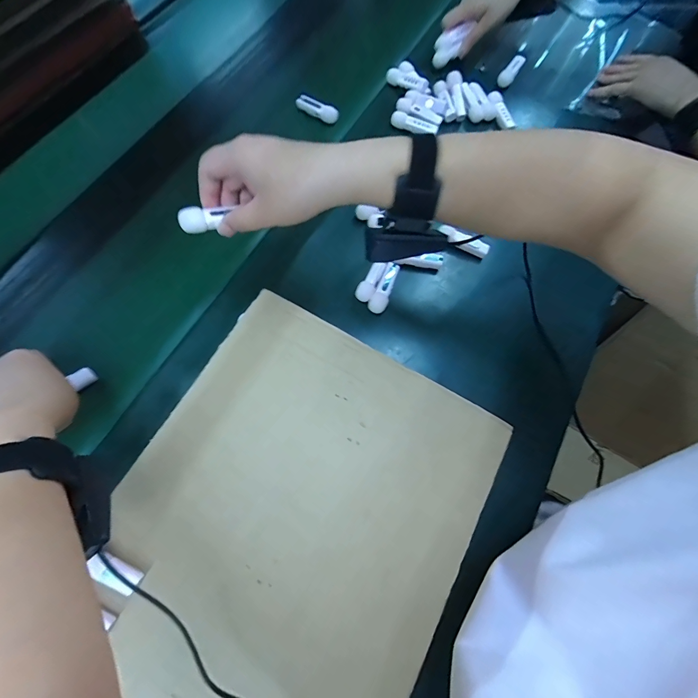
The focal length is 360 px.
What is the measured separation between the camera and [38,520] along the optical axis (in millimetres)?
197

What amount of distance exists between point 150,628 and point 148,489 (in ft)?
0.349

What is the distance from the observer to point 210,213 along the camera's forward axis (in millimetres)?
310

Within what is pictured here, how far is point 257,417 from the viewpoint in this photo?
34.4 centimetres

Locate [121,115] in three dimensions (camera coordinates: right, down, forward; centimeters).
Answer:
(-34.3, -35.1, 53.8)

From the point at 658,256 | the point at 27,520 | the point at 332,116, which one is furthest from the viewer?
the point at 332,116

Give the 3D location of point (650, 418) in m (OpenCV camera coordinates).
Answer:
(0.448, 0.103, 0.530)

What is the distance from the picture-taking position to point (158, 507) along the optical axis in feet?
1.013

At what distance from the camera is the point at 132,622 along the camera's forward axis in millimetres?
285

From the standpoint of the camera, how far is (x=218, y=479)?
326 millimetres

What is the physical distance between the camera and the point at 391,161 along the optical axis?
10.33 inches

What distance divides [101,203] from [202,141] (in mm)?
210

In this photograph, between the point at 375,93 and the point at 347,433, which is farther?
the point at 375,93

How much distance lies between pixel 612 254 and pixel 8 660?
410mm

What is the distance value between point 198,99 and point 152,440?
536mm

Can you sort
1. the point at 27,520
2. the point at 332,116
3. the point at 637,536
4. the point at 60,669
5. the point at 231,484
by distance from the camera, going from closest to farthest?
1. the point at 60,669
2. the point at 27,520
3. the point at 637,536
4. the point at 231,484
5. the point at 332,116

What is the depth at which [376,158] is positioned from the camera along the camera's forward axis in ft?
0.871

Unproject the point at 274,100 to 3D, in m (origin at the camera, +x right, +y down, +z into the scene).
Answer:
(-0.123, -0.410, 0.589)

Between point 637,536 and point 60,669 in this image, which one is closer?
point 60,669

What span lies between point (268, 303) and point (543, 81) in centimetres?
57.9

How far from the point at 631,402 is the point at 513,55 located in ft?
1.825

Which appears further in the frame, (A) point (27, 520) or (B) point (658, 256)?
(B) point (658, 256)

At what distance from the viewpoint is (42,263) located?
43.1 cm
